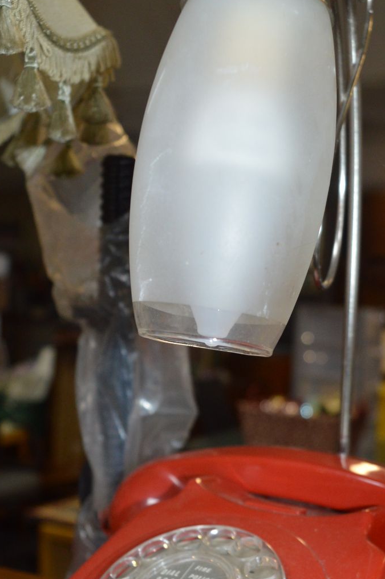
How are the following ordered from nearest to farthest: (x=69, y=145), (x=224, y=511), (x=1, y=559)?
(x=224, y=511) → (x=69, y=145) → (x=1, y=559)

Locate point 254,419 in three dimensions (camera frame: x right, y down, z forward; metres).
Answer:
(0.17, 0.37, 2.49)

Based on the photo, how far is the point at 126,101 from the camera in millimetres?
1072

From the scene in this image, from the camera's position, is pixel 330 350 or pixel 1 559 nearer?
pixel 1 559

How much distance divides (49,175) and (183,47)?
0.51m

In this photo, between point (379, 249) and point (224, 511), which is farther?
point (379, 249)

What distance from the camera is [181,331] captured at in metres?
0.46

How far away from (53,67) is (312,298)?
204 inches

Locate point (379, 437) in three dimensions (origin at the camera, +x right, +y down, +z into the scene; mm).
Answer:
(667, 528, 3108)

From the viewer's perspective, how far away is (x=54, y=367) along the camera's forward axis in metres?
4.38

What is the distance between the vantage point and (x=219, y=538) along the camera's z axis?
66 centimetres

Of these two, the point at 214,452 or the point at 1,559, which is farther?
the point at 1,559

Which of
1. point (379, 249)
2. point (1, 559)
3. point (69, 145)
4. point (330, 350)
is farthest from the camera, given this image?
point (379, 249)

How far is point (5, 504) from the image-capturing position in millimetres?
3529

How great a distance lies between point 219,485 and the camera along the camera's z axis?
75 centimetres

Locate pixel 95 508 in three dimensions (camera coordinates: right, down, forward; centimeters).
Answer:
(-10, 23, 94)

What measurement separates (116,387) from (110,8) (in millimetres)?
556

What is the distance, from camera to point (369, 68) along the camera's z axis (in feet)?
10.6

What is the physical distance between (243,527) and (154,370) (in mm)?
305

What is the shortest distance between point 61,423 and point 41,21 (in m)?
3.91

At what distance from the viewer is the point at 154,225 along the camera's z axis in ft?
1.47

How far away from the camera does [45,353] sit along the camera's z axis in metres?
3.98

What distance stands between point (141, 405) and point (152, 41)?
16.2 inches
